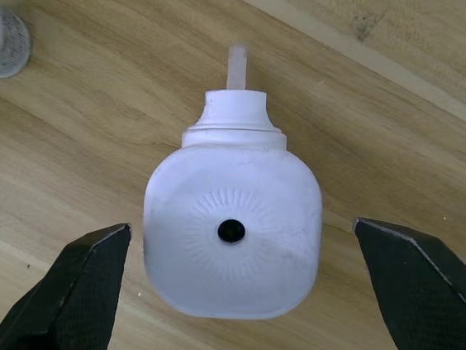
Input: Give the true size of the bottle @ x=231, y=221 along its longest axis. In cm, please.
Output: 9.5 cm
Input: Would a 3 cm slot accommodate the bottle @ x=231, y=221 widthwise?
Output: No
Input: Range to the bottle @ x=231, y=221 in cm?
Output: 9.1 cm
